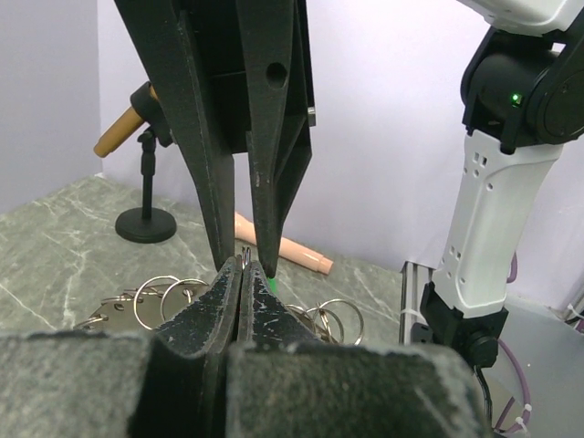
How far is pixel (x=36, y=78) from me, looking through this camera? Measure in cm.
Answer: 65.6 centimetres
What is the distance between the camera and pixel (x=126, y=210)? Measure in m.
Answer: 0.730 metres
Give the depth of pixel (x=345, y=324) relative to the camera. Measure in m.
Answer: 0.602 metres
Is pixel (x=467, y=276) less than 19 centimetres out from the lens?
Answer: no
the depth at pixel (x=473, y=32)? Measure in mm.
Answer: 609 millimetres
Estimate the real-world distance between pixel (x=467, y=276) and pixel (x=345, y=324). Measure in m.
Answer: 0.236 metres
